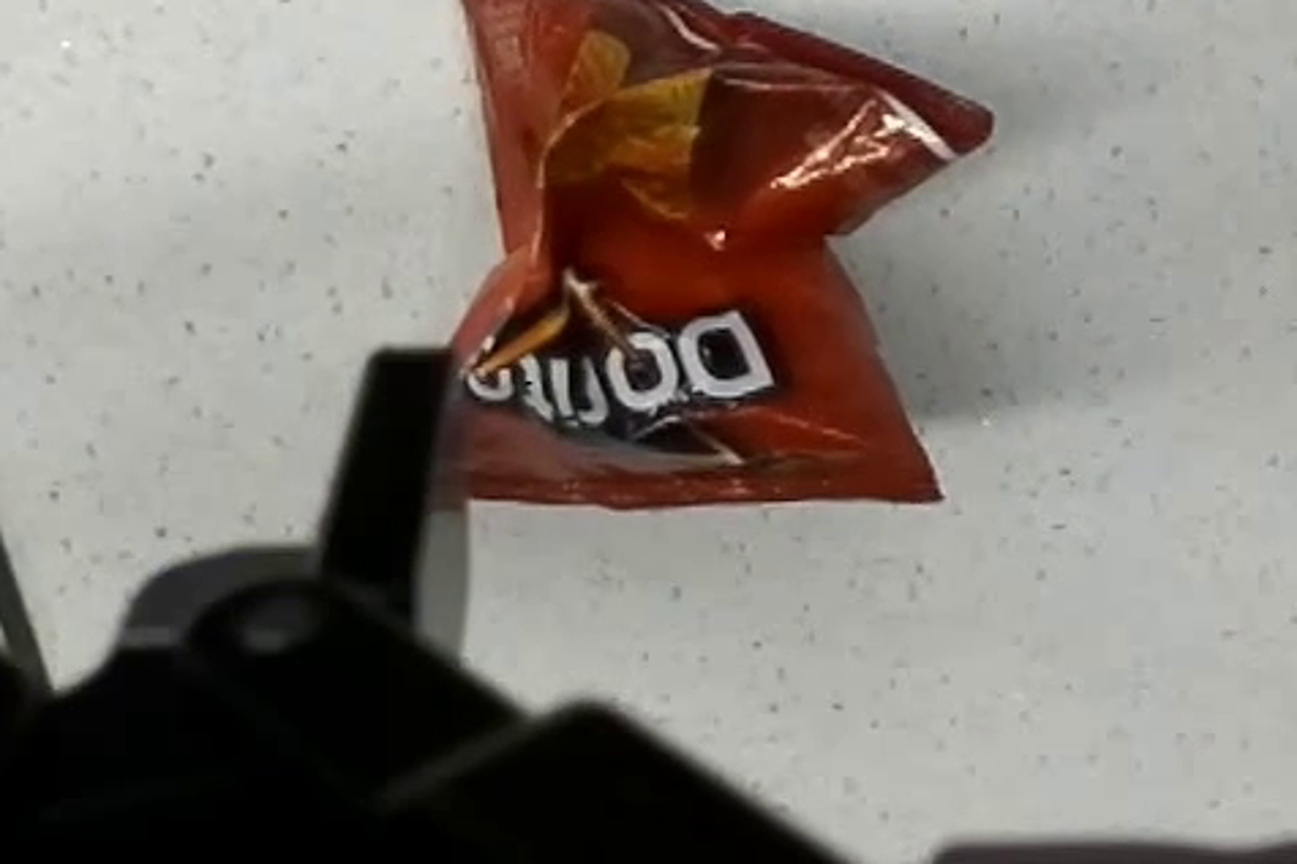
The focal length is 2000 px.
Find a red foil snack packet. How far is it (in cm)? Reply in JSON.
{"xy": [707, 137], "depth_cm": 42.0}
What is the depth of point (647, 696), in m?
0.525
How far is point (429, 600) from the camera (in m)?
0.130
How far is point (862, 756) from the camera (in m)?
0.538
